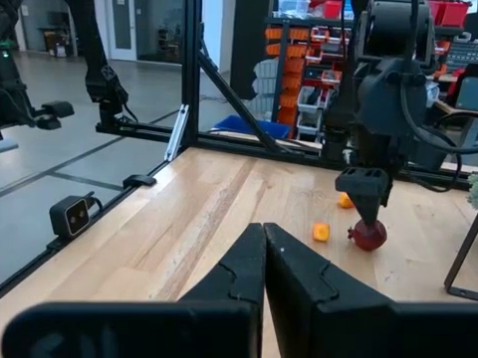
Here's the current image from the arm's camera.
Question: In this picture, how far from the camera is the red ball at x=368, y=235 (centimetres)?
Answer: 47.5 centimetres

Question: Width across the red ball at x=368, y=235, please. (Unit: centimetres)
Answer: 4.6 centimetres

